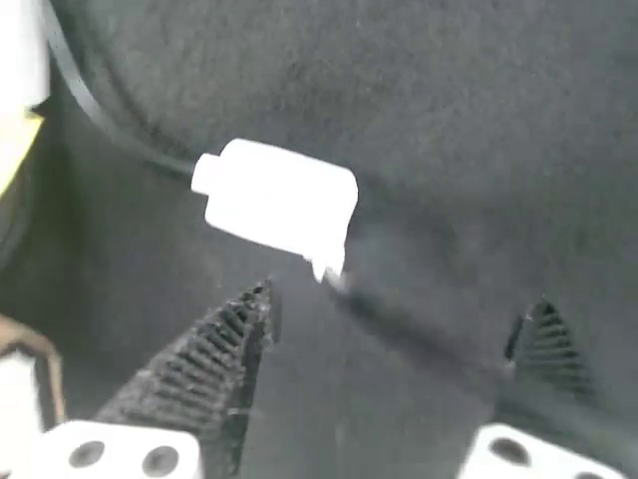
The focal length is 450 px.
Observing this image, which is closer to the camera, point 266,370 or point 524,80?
point 524,80

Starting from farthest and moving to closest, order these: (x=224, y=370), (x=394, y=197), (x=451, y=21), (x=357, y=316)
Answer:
(x=357, y=316) > (x=394, y=197) > (x=451, y=21) > (x=224, y=370)

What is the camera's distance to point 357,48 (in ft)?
0.507

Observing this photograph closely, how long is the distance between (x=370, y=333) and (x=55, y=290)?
139 millimetres

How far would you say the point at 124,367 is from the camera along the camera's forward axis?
21.3 cm

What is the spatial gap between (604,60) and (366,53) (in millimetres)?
80

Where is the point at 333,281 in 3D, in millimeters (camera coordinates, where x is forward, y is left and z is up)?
(189, -8, -21)

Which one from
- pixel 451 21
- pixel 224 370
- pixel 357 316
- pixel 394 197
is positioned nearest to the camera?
pixel 224 370

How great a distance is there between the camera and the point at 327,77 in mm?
159

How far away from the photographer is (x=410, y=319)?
195 millimetres

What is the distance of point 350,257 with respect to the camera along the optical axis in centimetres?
18.5

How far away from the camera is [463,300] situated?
19.0cm

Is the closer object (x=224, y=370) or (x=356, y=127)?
(x=224, y=370)

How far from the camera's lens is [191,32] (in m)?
0.156

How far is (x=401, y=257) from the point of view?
184mm

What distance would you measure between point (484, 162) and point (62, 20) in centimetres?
15.7

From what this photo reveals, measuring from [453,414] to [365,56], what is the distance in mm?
164

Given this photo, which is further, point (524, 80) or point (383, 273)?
point (383, 273)

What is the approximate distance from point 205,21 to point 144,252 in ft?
0.308

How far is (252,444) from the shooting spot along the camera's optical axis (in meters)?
0.228

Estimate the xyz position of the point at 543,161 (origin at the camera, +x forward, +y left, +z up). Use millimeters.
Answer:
(166, -84, 26)

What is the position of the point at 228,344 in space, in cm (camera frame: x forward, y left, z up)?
(10.0, 1.9, -2.5)

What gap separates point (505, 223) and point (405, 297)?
0.050 metres
